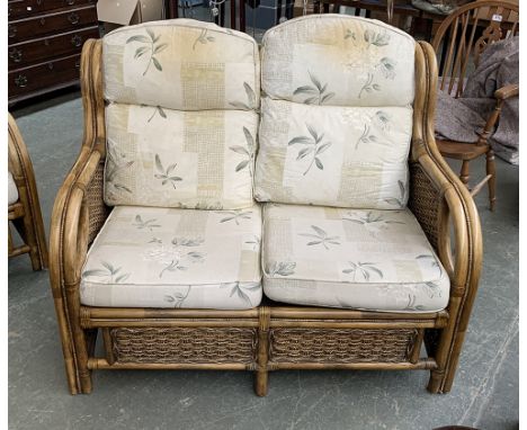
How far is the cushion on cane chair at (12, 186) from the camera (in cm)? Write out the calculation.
Opposite edges: (9, 171), (9, 205)
Physical size ~ 11.9 cm
Size in the image = 205 - 171 = 34 px
Focal length ~ 550 px
Depth = focal length * physical size / size in the image = 550 * 11.9 / 34 = 192.5 cm
